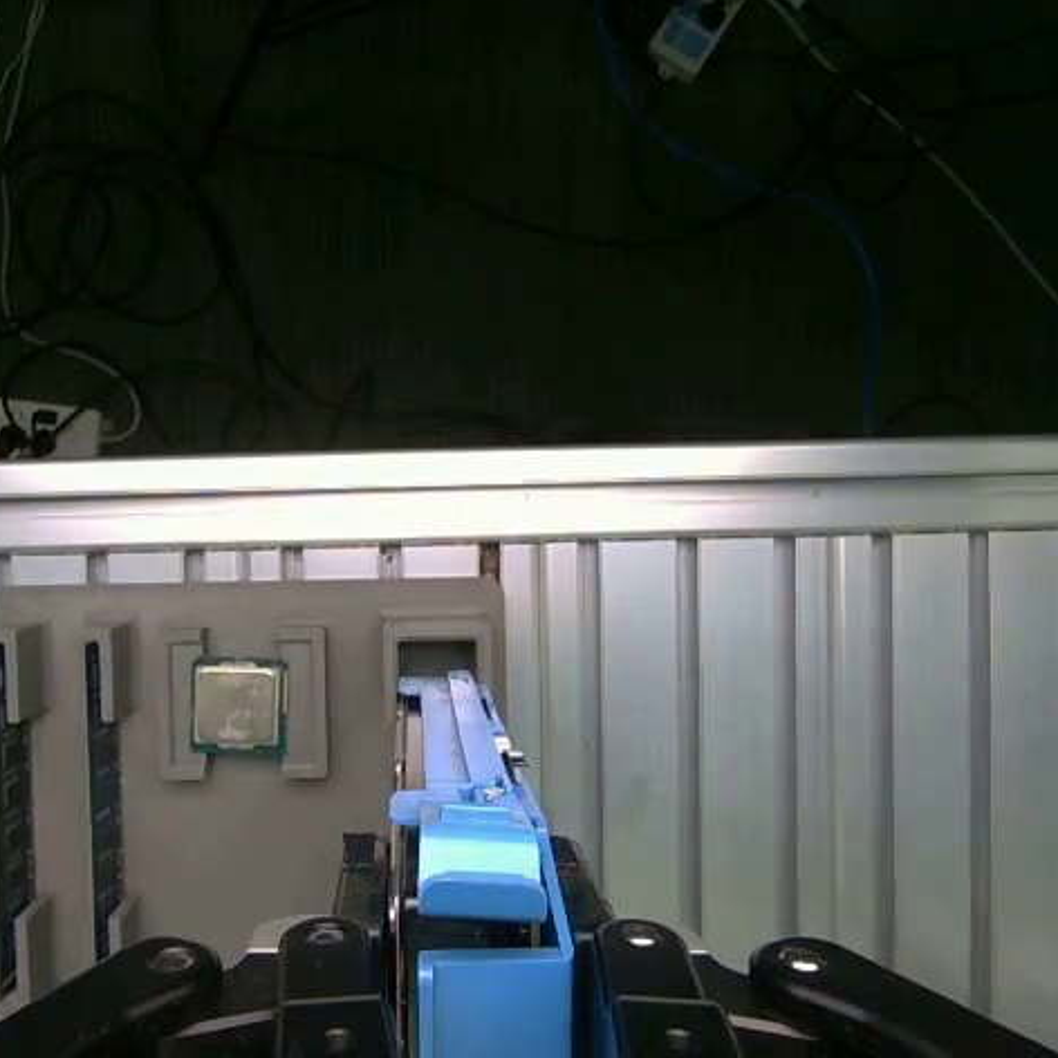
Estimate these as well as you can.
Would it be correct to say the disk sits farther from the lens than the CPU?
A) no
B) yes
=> A
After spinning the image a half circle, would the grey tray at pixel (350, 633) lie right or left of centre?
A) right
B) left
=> A
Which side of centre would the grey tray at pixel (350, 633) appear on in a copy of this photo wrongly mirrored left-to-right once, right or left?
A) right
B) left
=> A
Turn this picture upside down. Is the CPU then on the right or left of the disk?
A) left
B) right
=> B
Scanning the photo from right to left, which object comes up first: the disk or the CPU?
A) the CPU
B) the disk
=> B
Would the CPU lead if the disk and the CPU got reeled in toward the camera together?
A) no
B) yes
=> A
